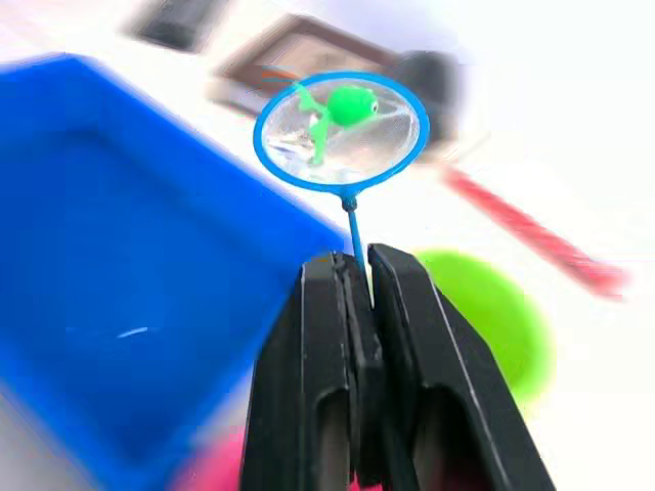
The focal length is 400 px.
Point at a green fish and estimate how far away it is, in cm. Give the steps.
Position in the image: (344, 107)
Edge pixels: (316, 122), (377, 106)
Size in the image = √((377 - 316)² + (122 - 106)²) = 63 px
Physical size ≈ 2.8 cm
Depth = focal length · physical size / size in the image = 400 · 2.8 / 63 = 17.8 cm
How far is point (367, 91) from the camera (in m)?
0.18
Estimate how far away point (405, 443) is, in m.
0.06
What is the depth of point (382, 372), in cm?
6.1
